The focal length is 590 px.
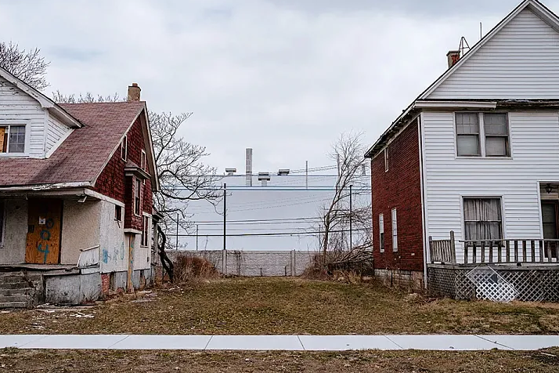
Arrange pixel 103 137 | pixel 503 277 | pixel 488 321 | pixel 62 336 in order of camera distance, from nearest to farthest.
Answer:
1. pixel 62 336
2. pixel 488 321
3. pixel 503 277
4. pixel 103 137

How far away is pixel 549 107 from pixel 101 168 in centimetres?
1401

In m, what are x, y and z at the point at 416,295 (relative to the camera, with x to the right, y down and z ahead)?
(4.11, 3.24, 17.86)

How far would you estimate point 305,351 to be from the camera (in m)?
8.96

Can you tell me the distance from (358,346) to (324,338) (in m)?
1.01

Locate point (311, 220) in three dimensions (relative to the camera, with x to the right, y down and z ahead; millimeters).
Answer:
(2355, 2538, 43997)

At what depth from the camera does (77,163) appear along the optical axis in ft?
57.3

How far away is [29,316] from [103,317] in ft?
5.32

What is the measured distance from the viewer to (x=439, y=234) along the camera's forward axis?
59.8 ft

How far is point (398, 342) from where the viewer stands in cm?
983

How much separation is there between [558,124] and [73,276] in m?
15.4

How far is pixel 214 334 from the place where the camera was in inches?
417

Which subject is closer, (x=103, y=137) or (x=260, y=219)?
(x=103, y=137)

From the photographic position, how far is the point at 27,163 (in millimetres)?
17513

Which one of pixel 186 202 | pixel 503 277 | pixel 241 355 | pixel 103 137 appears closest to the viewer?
pixel 241 355

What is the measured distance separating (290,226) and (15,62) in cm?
2204

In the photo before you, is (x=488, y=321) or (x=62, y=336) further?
(x=488, y=321)

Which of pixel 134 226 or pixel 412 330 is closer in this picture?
pixel 412 330

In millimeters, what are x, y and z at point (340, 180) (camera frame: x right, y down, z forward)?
(4382, -427, 42125)

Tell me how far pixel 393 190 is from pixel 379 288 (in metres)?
3.81

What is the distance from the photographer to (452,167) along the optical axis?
18.5 meters

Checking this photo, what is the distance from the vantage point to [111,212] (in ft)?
62.1

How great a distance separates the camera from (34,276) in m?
15.1
